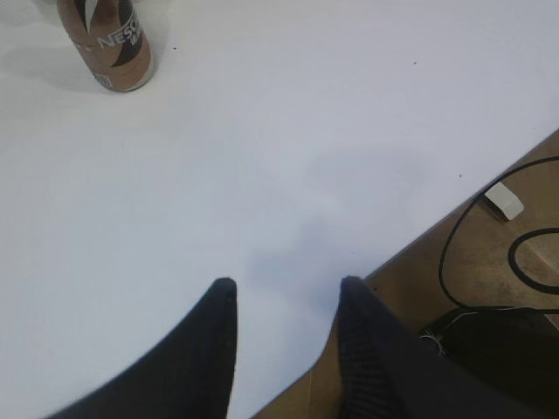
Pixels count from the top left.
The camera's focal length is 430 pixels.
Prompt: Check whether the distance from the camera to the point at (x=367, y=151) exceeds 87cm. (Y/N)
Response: N.

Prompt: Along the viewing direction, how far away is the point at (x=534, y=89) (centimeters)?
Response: Somewhere near 39.3cm.

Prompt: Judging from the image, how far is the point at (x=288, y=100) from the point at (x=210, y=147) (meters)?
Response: 0.085m

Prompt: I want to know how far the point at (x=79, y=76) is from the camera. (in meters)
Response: The point at (x=79, y=76) sits about 0.418m away.

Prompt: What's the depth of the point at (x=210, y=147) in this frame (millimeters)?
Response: It's about 376mm away.

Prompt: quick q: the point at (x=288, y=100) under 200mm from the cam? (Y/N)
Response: N.

